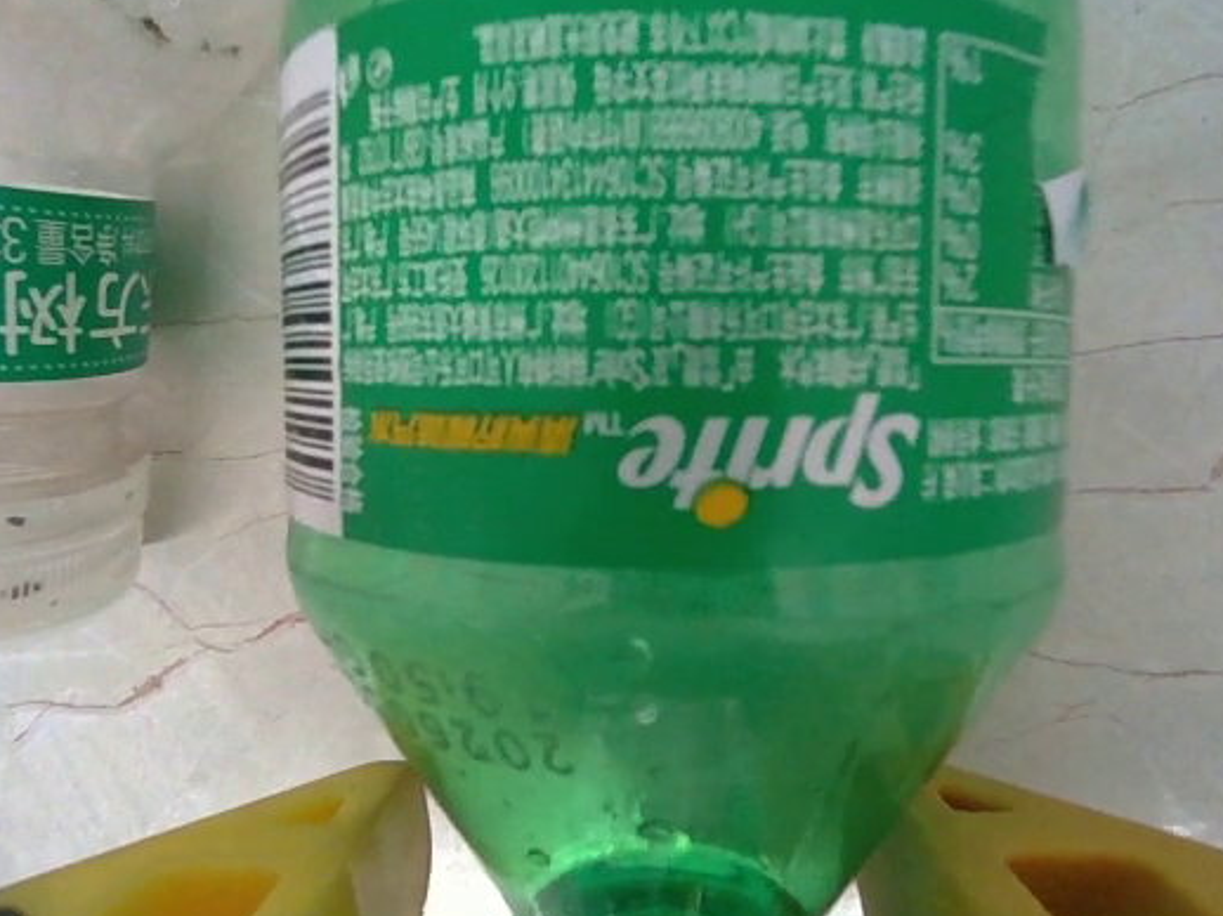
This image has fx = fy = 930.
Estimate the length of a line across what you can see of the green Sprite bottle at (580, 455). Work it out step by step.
Actual size ≈ 6.1 cm
Edges: (286, 455), (1065, 455)
Size in pixels = 1065 - 286 = 779 px
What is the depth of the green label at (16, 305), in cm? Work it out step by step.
Actual size ≈ 1.9 cm
Edges: (16, 187), (16, 383)
Size in pixels = 383 - 187 = 196 px
Depth = focal length * actual size / size in pixels = 930 * 1.9 / 196 = 9.0 cm
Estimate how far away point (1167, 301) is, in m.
0.10
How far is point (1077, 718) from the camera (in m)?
0.10
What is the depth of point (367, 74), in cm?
6.2
